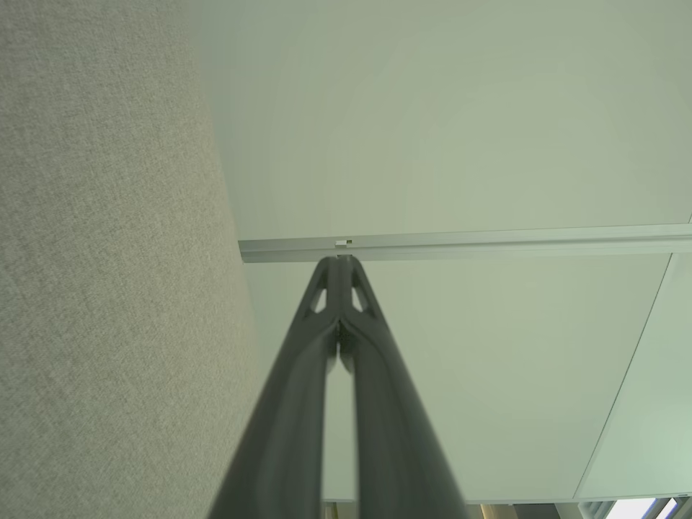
camera range to the spot at <246, 383>: 44.2 cm
the spot at <21, 171> depth estimate: 14.6 cm
the spot at <631, 24> distance to camera: 60.8 cm
spatial distance the spot at <631, 24> to the spot at <682, 344>: 85.9 cm
the spot at <443, 417> range from camera: 108.3 cm
further back: the spot at <682, 344> or the spot at <505, 214>: the spot at <682, 344>
depth to the spot at <235, 140>: 68.0 cm
